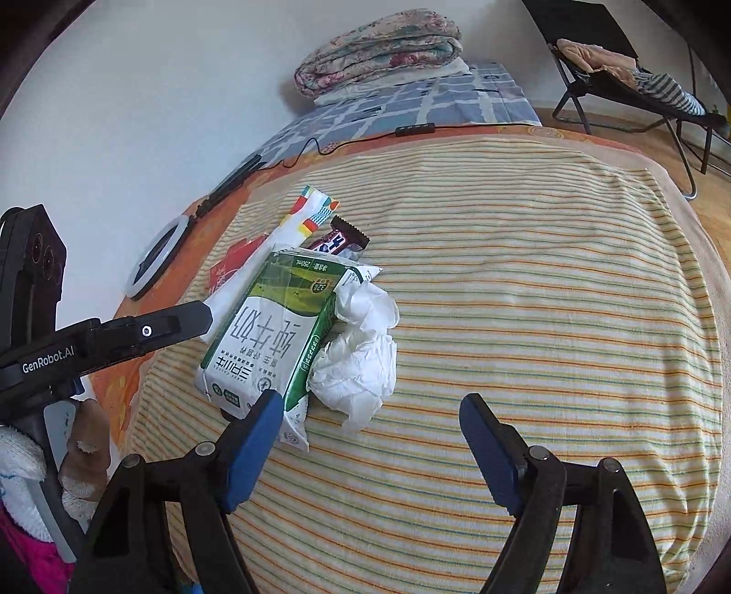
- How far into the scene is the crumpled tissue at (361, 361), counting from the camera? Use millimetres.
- Approximately 150 millimetres
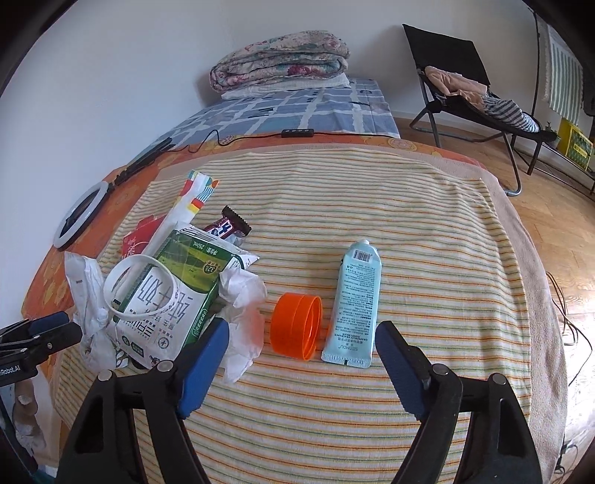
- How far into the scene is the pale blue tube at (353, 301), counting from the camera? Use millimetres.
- Approximately 175 millimetres
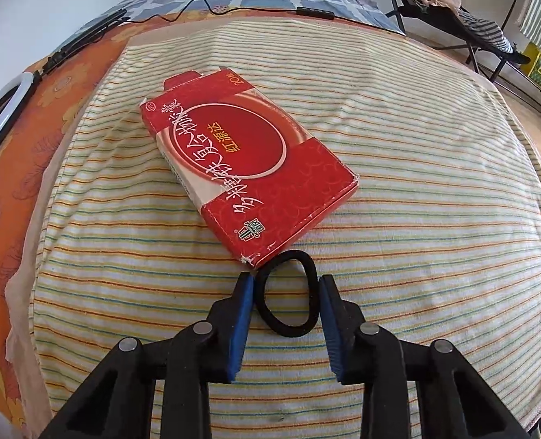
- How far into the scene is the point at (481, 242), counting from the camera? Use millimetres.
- Approximately 140 millimetres
